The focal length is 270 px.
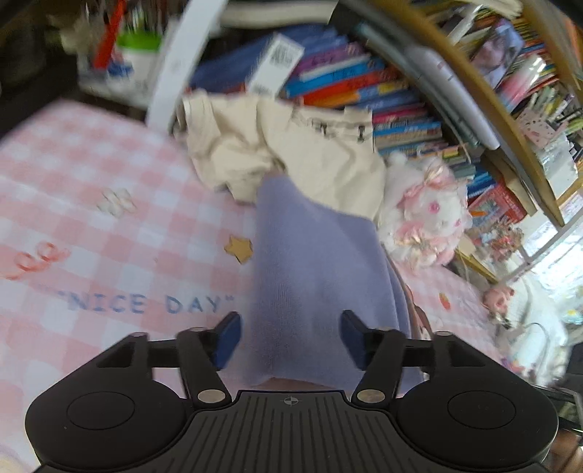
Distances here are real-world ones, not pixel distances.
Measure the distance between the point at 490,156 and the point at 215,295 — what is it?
2.297ft

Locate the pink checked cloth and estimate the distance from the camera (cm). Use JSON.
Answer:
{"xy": [91, 226], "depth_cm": 19.8}

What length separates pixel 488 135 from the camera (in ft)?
1.055

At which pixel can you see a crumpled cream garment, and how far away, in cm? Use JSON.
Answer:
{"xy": [291, 156], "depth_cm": 33.9}

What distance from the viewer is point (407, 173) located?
1.249 ft

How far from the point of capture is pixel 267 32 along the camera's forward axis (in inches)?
12.43

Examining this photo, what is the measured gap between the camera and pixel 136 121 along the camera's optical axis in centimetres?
31.5

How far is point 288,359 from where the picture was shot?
0.179m

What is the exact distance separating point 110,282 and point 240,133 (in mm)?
229

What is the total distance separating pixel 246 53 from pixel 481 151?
1.851 ft

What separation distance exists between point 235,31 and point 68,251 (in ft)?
1.325

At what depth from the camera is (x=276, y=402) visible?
0.058 meters

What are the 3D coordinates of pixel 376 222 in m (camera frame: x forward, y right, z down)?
(0.401, 0.129, -0.044)

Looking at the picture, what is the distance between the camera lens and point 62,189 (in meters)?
0.196

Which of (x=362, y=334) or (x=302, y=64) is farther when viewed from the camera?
(x=302, y=64)

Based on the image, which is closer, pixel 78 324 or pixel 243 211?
pixel 78 324

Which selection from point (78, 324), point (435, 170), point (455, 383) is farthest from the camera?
point (435, 170)

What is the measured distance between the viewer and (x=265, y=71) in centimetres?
29.4

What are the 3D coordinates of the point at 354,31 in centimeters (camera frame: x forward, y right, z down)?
(29.6, 9.2, -32.4)

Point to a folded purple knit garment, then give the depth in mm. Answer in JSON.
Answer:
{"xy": [310, 262], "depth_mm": 255}
